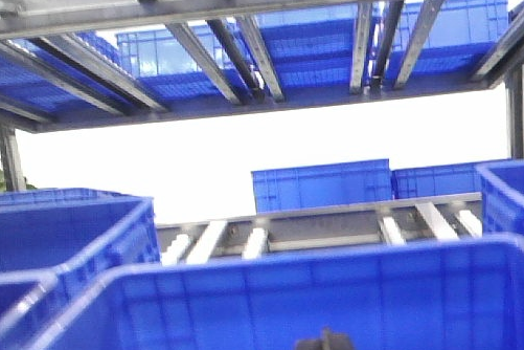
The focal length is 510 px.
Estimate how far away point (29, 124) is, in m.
2.088
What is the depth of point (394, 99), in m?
2.095
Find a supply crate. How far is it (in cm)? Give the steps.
Position in the image: (347, 182)
Edge pixels: (255, 191), (390, 179)
Size in the image = √((390 - 255)² + (191 - 179)²) = 136 px
Real size ≈ 41.8 cm
Depth = focal length × real size / size in the image = 510 × 41.8 / 136 = 156.8 cm
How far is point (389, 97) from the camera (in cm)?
209.6
